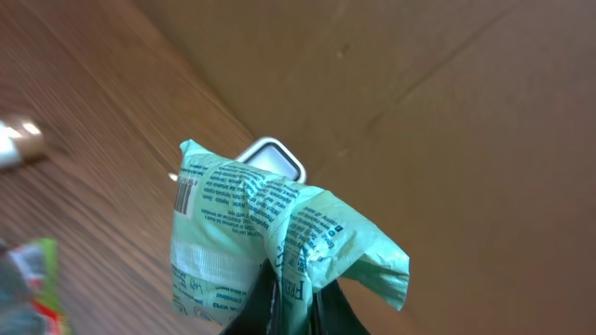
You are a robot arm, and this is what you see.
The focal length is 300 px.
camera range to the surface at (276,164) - 42.5 cm.
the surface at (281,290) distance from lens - 8.1 cm.
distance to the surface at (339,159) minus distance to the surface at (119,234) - 12.1 cm.
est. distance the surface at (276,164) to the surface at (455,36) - 26.3 cm.
